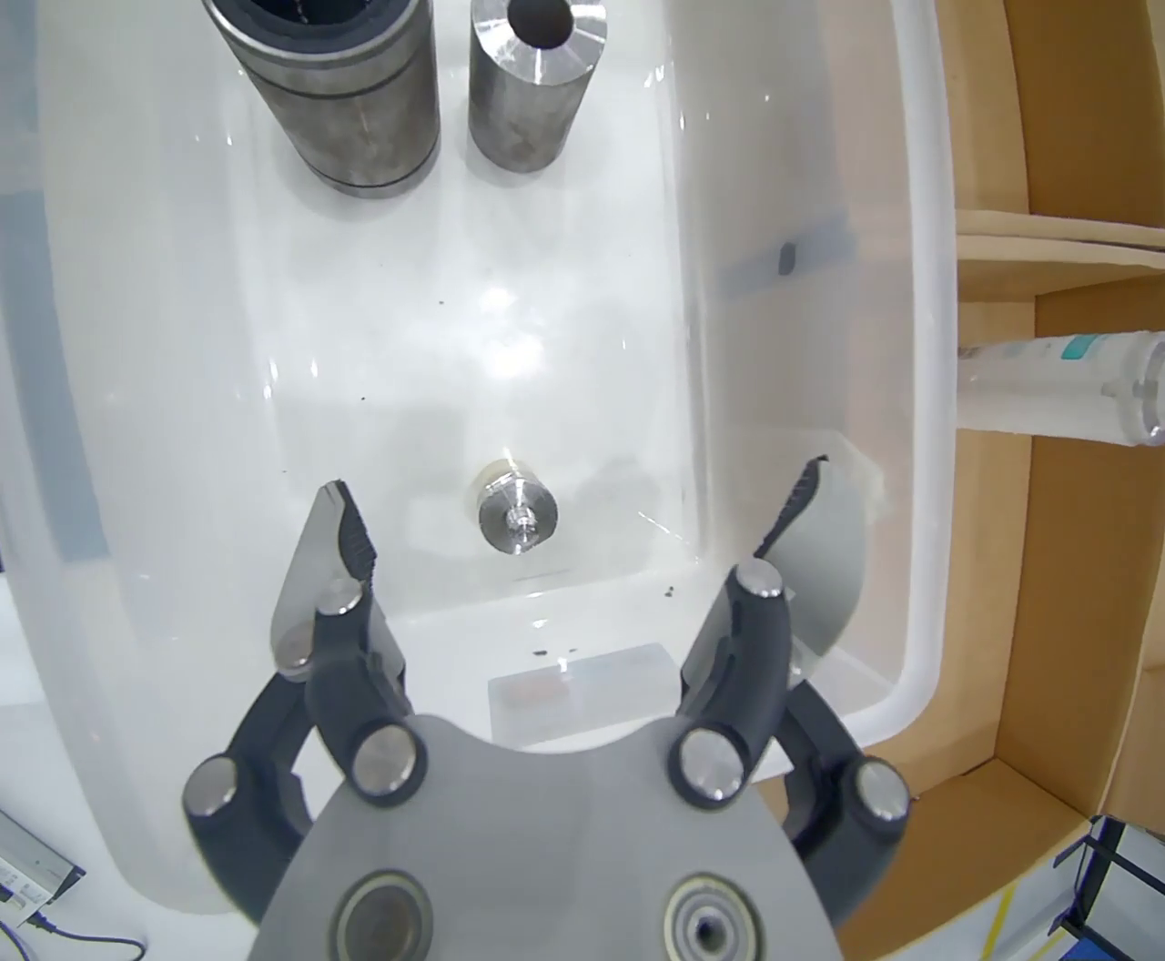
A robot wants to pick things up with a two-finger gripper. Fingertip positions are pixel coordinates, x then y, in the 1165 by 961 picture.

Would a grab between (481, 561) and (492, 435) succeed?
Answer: Yes

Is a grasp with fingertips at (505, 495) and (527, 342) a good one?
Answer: No

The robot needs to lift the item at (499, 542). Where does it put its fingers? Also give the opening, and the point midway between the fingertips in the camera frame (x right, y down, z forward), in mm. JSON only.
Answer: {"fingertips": [[450, 529], [562, 467]], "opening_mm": 47, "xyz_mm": [-22, 13, 162]}

